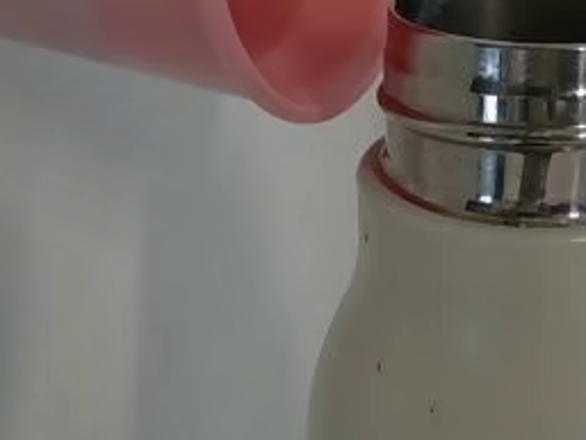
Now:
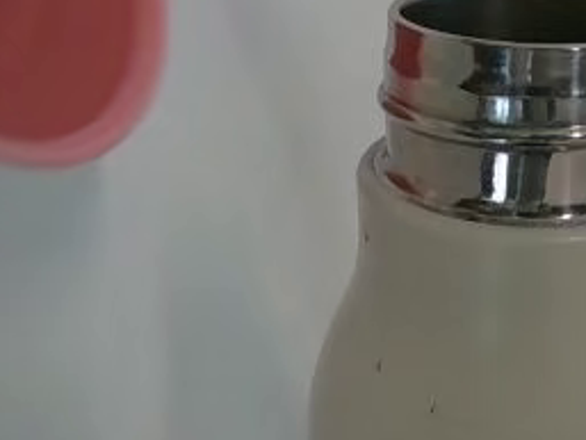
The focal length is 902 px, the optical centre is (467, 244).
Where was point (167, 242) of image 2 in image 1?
[262, 186]
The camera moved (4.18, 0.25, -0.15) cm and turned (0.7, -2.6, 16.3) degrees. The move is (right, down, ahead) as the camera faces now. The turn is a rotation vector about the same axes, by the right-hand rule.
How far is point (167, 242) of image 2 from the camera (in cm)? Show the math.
In image 1: (262, 186)
Lens distortion: small
Corrected for the turn = (262, 186) rotated by (-0.7, 2.6, -16.3) degrees = (298, 251)
Shift in x = 298 - 167 = 131 px
Pixels from centre = 298 - 467 = -169 px
Depth = (focal length × move right - pixels from centre × move ahead) / shift = (902 × 4.18 - (-169) × (-0.15)) / 131 = (3770.36 - 25.35) / 131 = 3745.01 / 131 = 28.6 cm
